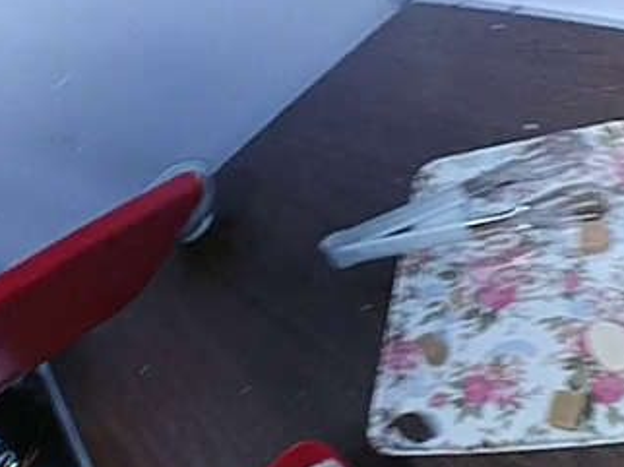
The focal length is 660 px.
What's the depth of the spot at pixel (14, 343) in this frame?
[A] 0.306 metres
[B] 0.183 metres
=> [A]
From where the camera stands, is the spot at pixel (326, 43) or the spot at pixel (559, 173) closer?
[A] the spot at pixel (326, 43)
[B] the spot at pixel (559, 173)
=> [B]
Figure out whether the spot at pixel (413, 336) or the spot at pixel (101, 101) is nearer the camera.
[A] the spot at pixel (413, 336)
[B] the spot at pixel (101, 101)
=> [A]
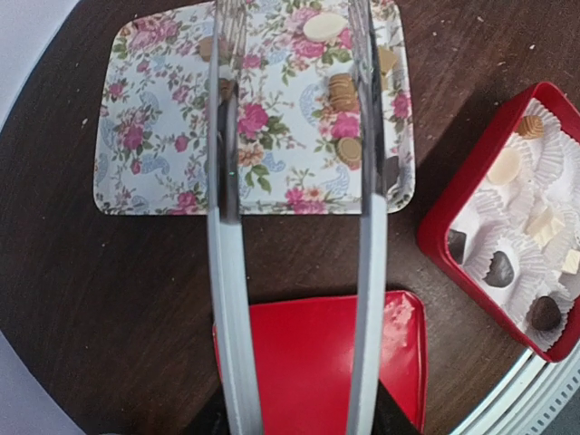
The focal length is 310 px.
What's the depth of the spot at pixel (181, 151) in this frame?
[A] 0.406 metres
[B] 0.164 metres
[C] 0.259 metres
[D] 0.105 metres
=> [C]
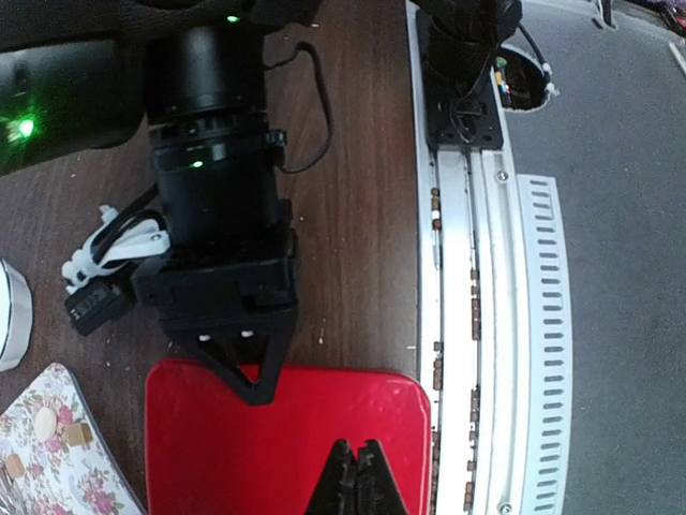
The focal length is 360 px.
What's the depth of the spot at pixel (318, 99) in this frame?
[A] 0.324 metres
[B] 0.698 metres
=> [A]
